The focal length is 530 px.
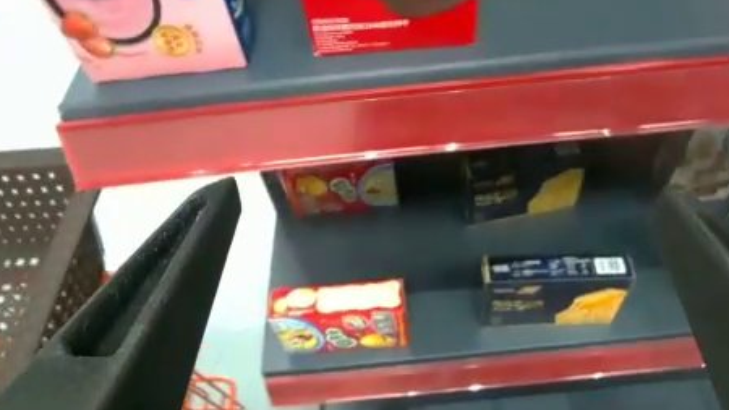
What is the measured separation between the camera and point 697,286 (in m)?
0.101

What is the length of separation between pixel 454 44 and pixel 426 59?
1.9 cm

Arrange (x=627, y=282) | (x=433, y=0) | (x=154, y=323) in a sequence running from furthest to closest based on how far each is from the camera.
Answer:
(x=627, y=282), (x=433, y=0), (x=154, y=323)

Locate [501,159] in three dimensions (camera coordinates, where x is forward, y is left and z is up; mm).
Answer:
(637, -167, 55)

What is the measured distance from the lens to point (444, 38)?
0.291 metres

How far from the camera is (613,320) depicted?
0.620 metres

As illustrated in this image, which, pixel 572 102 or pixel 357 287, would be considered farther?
pixel 357 287

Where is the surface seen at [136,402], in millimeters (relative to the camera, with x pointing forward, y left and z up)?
(84, 35, -30)

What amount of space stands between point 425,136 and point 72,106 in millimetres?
188

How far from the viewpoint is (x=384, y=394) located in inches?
24.16

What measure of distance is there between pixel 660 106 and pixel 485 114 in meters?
0.098

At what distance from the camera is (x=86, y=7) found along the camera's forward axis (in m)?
0.276

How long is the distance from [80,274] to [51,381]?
0.288 metres

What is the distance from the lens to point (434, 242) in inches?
26.97

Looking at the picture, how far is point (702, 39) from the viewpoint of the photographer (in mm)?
279

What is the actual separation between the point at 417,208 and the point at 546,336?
23.5 centimetres

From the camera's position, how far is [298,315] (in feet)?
1.820

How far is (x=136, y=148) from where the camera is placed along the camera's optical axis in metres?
0.298

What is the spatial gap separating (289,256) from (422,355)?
21.4cm

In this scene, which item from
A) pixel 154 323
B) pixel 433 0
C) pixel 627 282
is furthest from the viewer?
pixel 627 282

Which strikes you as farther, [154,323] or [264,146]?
[264,146]

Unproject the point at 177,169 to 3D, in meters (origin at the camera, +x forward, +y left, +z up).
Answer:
(0.304, 0.101, 0.019)
